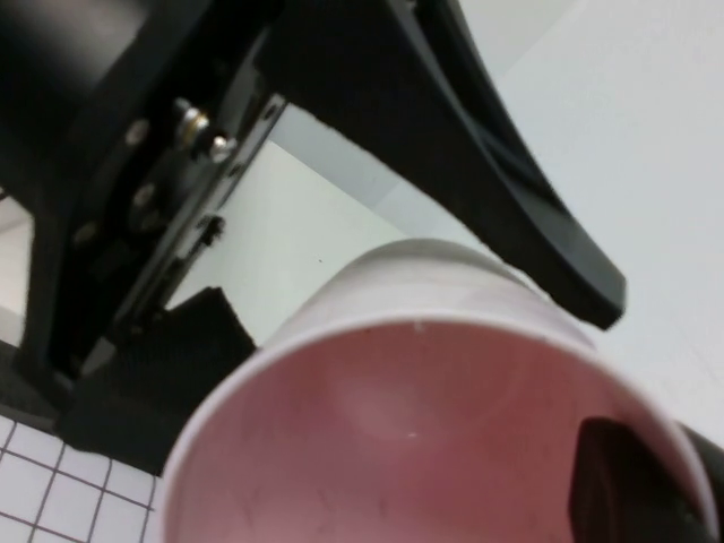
How do the point at (668, 277) and the point at (58, 227) compare, which is closer to the camera?
The point at (58, 227)
If you measured straight from the point at (621, 129) to the point at (668, 277) with a ruler, what would you get?
Around 15.8 centimetres
Please determine whether the point at (621, 129) is closer to the camera than the point at (87, 134).
No
Compute the depth of the point at (380, 208) in camera coordinates.
Around 99.1 centimetres
